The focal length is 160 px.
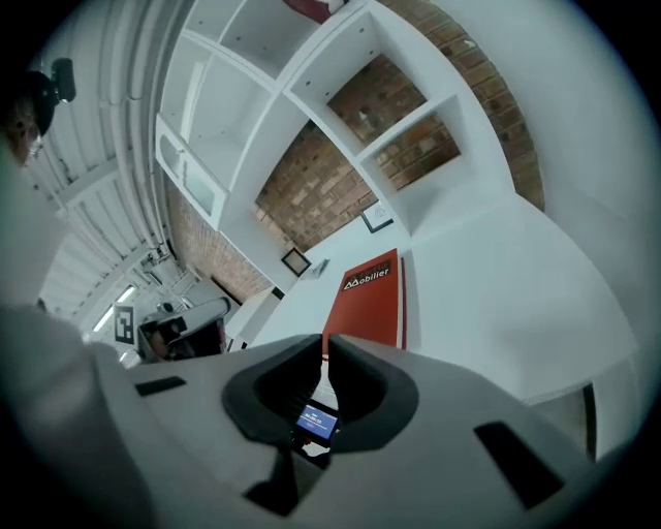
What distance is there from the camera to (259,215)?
0.990 metres

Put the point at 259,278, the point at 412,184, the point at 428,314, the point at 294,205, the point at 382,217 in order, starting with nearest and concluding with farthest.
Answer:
1. the point at 428,314
2. the point at 412,184
3. the point at 382,217
4. the point at 294,205
5. the point at 259,278

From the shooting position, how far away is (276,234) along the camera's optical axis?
3.426 feet

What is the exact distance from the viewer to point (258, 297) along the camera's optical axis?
1651 mm

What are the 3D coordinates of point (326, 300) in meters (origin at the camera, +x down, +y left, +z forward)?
(0.127, 0.008, 0.500)

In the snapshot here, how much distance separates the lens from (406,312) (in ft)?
0.845

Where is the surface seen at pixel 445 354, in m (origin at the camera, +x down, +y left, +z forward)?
(0.124, -0.153, 0.161)

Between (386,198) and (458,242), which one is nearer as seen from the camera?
(458,242)

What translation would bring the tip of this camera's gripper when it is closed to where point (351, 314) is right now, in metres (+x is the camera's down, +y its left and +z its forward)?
(0.054, -0.051, 0.196)

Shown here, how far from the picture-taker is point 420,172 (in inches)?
20.10

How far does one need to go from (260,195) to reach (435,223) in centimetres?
91.9

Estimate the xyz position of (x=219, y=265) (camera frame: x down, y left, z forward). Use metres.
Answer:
(0.053, 1.466, 1.842)

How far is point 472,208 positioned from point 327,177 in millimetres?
577

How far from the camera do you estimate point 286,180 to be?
0.748 m

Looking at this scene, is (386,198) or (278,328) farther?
(278,328)

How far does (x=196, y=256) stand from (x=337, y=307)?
278.0 centimetres

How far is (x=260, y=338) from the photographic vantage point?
2.110 ft

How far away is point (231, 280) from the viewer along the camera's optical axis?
6.564 ft

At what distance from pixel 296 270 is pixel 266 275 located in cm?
18.7

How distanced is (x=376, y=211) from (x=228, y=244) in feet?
4.722

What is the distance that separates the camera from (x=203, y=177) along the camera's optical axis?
49.2 cm

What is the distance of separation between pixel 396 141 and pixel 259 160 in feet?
1.683

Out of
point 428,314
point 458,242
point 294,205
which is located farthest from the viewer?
point 294,205

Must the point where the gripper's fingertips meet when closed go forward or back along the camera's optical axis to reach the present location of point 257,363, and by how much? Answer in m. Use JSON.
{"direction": "back", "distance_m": 0.047}

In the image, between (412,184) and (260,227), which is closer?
(412,184)

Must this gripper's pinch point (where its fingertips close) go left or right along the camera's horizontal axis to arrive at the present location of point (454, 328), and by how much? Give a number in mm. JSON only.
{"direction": "right", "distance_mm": 184}

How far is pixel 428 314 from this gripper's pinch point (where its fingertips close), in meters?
0.208
